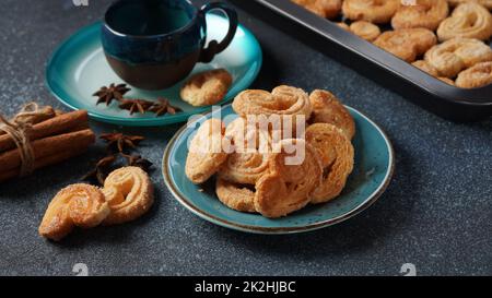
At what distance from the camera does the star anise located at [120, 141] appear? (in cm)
97.4 cm
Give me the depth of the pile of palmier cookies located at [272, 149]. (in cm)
86.1 cm
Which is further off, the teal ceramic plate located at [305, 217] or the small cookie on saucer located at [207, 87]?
the small cookie on saucer
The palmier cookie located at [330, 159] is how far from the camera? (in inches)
35.0 in
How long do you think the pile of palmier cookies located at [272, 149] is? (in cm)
14.1 cm
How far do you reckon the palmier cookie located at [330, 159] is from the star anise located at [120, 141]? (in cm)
20.4 cm
